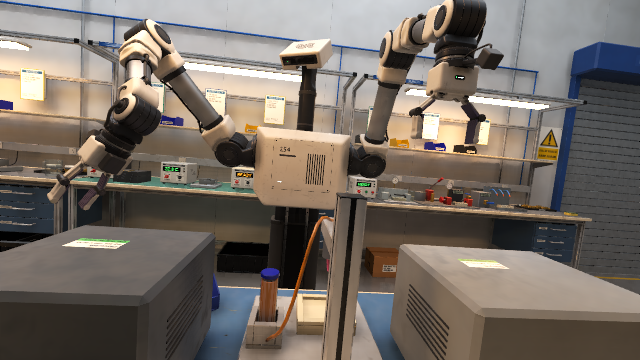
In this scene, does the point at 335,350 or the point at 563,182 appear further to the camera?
the point at 563,182

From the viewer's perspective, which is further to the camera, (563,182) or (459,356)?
(563,182)

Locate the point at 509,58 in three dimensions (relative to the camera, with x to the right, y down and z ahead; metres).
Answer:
(2.321, -1.488, 3.250)

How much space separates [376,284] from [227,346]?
2.425m

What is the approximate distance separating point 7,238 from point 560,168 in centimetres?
640.2

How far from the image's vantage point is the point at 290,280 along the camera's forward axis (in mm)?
1135

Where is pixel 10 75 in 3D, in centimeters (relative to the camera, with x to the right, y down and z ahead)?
(-323.9, -109.4, 277.7)

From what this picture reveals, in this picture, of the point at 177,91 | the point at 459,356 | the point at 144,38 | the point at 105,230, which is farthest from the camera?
the point at 177,91

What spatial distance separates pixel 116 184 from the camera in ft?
7.249

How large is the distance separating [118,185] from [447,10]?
102.68 inches

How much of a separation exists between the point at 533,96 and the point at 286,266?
3.069m

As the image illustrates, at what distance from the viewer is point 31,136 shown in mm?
2845

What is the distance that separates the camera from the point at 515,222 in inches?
114.95

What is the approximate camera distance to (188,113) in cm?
296.8

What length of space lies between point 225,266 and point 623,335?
2728 millimetres

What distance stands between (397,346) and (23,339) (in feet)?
1.768

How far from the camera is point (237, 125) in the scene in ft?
9.933

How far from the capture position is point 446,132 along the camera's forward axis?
3.258 meters

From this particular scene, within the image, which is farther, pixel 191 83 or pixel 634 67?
pixel 634 67

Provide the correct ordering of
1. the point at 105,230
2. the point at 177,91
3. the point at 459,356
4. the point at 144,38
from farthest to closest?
the point at 177,91 → the point at 144,38 → the point at 105,230 → the point at 459,356

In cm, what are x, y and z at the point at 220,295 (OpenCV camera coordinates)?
(-24.3, 28.2, 64.7)

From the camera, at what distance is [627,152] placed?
3.473 m

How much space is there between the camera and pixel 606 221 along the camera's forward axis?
3.533m
